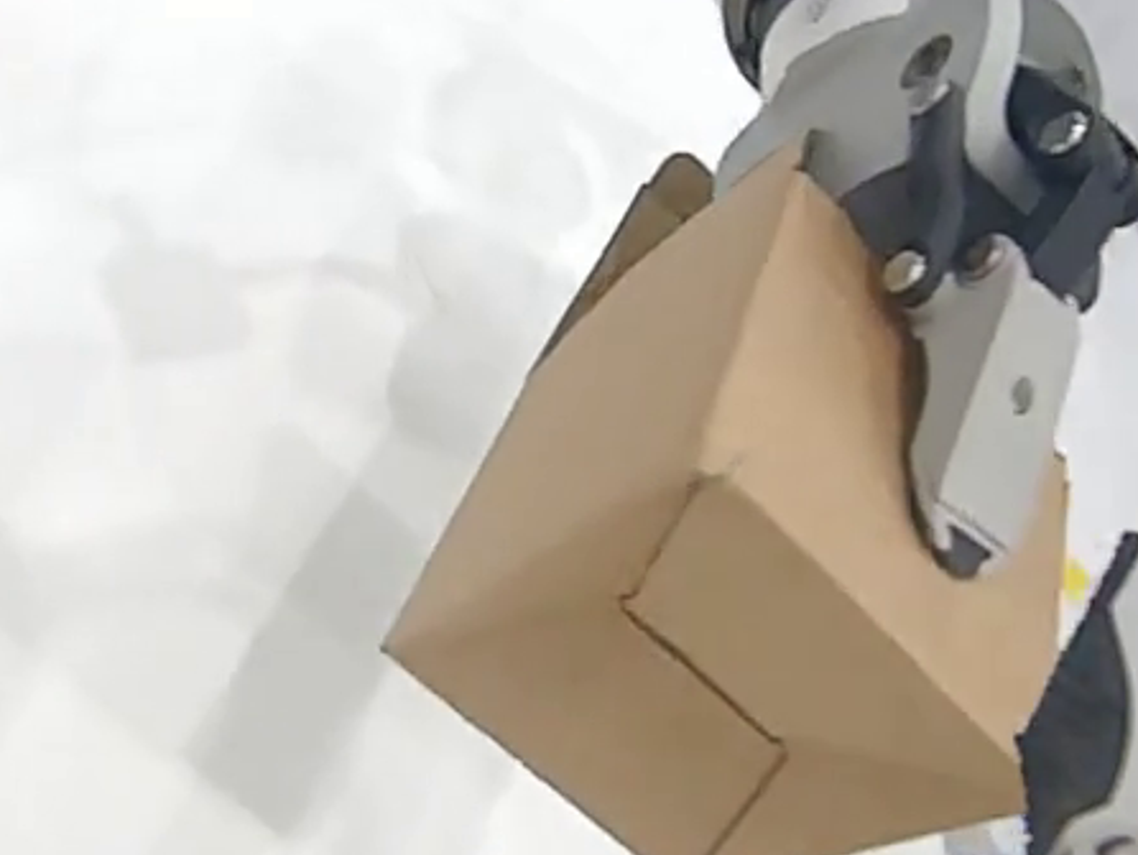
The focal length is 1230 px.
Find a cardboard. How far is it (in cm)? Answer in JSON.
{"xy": [682, 593], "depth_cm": 17.2}
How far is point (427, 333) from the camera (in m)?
0.405
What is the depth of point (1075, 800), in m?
0.099
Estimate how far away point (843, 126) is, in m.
0.228
